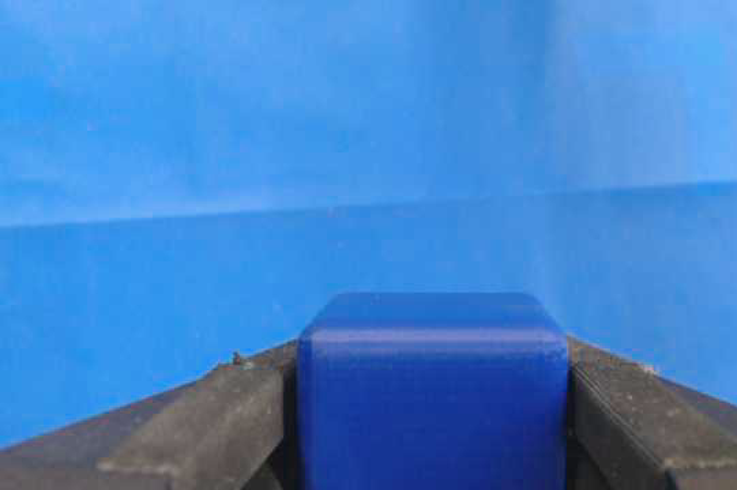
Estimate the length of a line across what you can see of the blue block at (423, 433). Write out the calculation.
Actual size ≈ 4.1 cm
Edges: (299, 433), (564, 433)
Apparent size = 564 - 299 = 265 px
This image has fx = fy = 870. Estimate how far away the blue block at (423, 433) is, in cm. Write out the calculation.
Depth = focal length · actual size / apparent size = 870 · 4.1 / 265 = 13.5 cm
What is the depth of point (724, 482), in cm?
9.0
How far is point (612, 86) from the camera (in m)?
0.364
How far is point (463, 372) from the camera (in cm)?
13.4
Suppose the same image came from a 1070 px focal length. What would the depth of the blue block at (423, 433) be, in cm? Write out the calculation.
Depth = focal length · actual size / apparent size = 1070 · 4.1 / 265 = 16.6 cm
